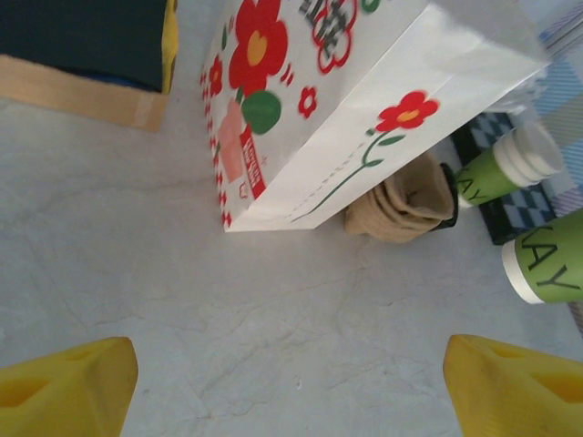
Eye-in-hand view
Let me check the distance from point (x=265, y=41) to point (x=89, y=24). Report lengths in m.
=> Approx. 0.177 metres
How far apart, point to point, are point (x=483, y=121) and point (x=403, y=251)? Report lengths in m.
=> Approx. 0.394 metres
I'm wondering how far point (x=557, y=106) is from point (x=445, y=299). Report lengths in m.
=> Approx. 0.571 metres
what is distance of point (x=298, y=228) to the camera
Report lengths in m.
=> Approx. 0.400 metres
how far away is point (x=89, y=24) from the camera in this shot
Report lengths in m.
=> Approx. 0.330 metres
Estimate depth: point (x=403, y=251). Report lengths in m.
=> Approx. 0.485 metres
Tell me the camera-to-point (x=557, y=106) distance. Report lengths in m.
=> Approx. 0.755 metres
